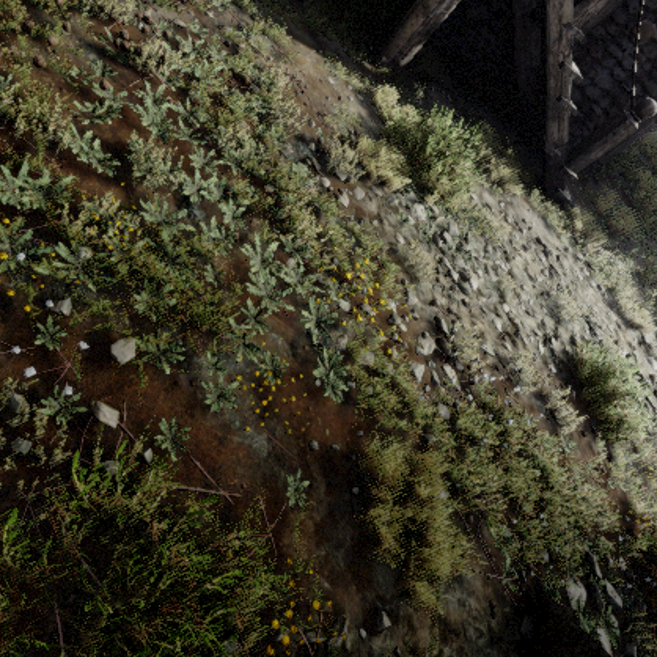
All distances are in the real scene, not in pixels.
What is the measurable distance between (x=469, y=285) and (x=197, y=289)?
3.36 metres

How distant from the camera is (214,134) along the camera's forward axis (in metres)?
4.06

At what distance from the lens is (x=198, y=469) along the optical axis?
2697 mm

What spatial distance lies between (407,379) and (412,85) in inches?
203

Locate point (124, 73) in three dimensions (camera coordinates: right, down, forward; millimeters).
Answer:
(-1602, -2001, 3823)

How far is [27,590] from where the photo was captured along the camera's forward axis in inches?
78.5

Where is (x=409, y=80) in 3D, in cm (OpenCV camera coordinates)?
(118, -369, 757)

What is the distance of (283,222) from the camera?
4.16 metres

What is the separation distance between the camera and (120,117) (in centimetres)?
352

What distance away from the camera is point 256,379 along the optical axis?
3.23 metres

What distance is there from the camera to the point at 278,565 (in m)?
2.73

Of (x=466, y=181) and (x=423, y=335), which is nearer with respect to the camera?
(x=423, y=335)

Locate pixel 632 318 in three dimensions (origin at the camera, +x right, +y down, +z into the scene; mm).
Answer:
(4687, -163, 8153)

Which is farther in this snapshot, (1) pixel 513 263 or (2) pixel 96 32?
(1) pixel 513 263

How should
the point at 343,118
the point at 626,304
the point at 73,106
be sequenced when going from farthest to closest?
the point at 626,304, the point at 343,118, the point at 73,106

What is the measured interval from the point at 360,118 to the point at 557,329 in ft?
11.6

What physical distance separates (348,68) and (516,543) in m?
5.68

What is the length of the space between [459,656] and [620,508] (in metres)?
2.99

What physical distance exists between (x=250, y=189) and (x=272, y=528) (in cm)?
254

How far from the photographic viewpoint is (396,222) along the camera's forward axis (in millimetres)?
5311

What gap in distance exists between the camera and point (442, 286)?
523 centimetres

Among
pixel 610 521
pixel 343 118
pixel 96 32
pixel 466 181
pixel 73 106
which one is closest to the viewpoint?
pixel 73 106
